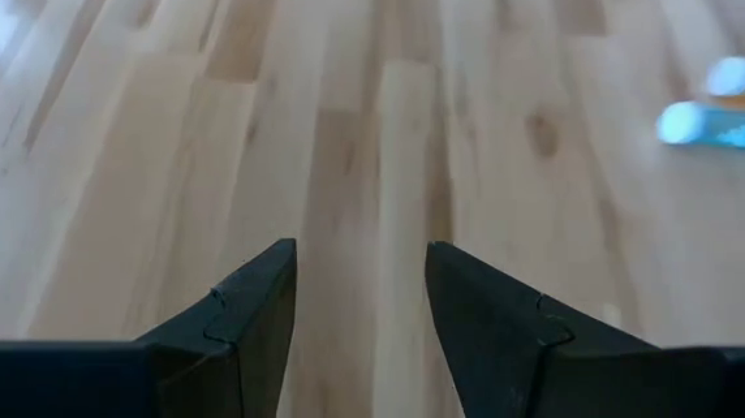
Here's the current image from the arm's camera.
In gripper coordinates, the offset from the fingertips to the light blue-white cap at [680, 120] is 8.3 inches to the right, 0.2 inches up and 6.6 inches forward.
